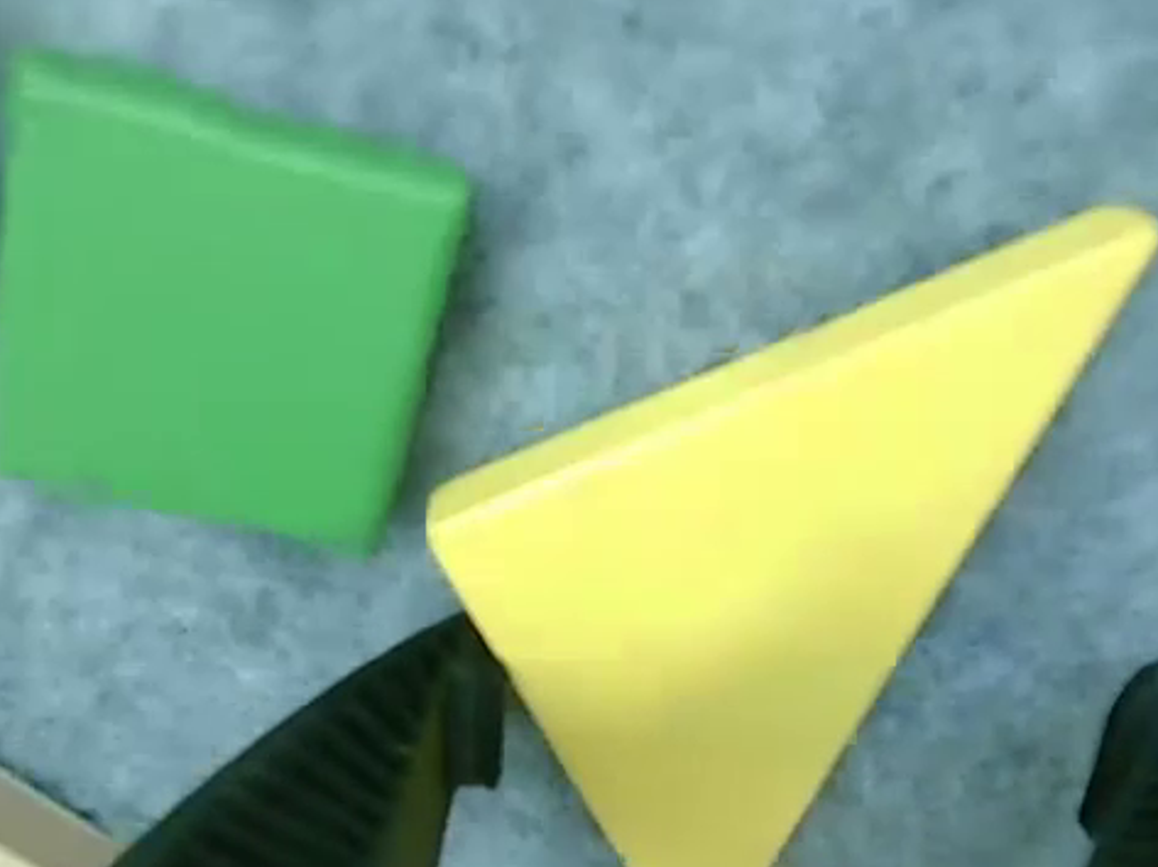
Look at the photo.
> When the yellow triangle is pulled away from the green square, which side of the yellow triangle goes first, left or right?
Right.
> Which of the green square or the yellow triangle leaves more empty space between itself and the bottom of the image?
The green square.
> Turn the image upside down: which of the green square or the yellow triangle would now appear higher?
The yellow triangle.
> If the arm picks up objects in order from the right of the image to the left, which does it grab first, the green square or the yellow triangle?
The yellow triangle.
